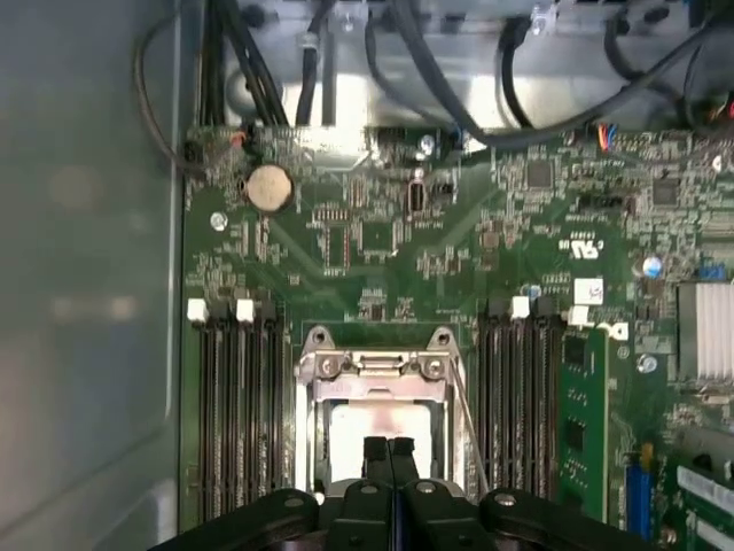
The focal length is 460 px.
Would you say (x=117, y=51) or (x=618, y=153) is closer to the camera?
(x=117, y=51)

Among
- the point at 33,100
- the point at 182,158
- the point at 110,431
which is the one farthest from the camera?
the point at 182,158

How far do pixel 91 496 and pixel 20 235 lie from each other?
8.6cm

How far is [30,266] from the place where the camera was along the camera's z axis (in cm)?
11.5

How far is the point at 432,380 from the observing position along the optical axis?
0.649ft

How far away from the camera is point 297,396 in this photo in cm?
20.2

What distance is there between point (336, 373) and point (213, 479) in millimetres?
73

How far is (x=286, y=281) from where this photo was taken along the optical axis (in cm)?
20.6

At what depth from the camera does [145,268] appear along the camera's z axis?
0.580ft

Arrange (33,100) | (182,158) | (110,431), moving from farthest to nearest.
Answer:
(182,158), (110,431), (33,100)

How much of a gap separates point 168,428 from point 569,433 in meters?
0.17

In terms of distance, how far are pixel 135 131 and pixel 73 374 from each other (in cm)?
9.0

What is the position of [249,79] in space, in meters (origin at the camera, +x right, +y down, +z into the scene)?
(-0.055, -0.096, 0.217)

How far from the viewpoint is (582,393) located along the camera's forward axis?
182 millimetres

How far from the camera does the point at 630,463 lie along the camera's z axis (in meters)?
0.20

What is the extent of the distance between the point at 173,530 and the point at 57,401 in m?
0.11

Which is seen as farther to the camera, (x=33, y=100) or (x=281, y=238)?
(x=281, y=238)

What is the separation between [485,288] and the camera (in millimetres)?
205

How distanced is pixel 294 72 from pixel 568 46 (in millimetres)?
137

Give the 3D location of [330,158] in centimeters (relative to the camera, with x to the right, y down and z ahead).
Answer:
(-1.5, -5.5, 20.8)

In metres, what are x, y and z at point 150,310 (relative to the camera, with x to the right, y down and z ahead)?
(-0.086, 0.012, 0.183)

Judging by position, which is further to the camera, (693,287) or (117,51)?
(693,287)

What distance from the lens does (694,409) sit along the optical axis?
203 millimetres
